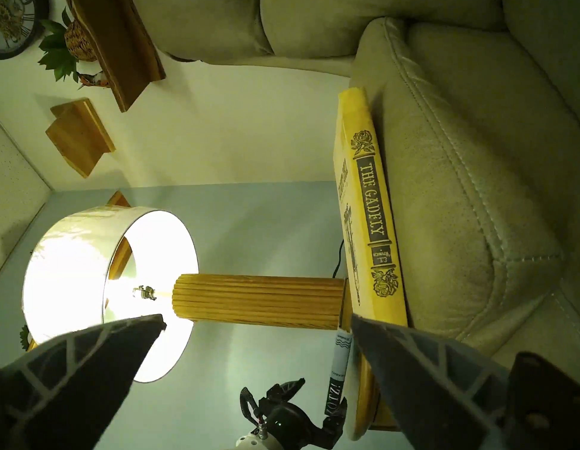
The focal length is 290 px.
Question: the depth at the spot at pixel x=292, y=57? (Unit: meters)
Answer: 0.573

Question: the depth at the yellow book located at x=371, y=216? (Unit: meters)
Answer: 0.222

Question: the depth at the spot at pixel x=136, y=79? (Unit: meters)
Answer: 0.999

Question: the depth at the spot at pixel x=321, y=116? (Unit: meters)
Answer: 1.214

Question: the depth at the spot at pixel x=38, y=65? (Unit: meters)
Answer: 1.035

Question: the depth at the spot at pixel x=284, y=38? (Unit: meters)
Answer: 0.509

